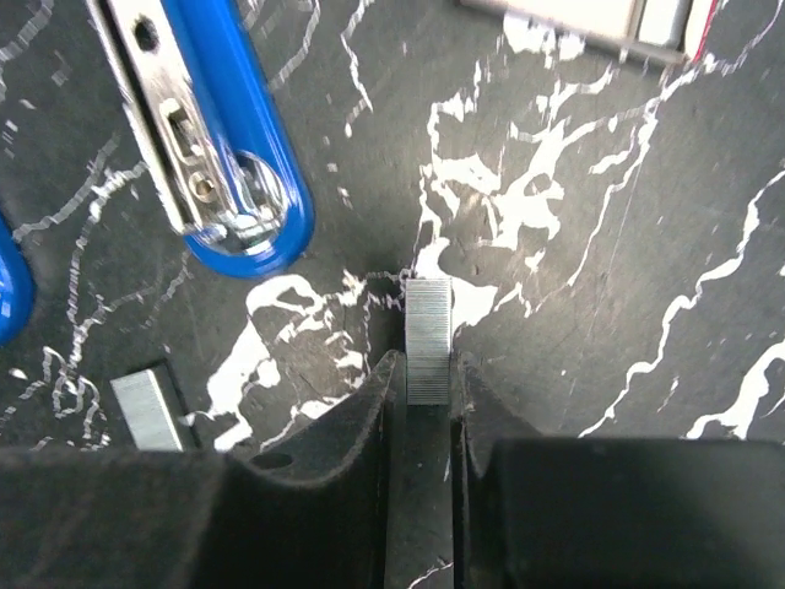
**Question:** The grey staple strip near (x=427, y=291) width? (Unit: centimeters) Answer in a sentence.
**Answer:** Width-wise, the grey staple strip near (x=427, y=291) comes in at 1.2 centimeters.

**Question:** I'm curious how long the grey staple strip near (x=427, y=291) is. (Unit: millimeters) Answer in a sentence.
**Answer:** The object referred to as the grey staple strip near (x=427, y=291) is roughly 35 millimeters long.

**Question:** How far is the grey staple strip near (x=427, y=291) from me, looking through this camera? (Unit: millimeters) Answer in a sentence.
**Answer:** The z-distance from the camera to the grey staple strip near (x=427, y=291) is 147 millimeters.

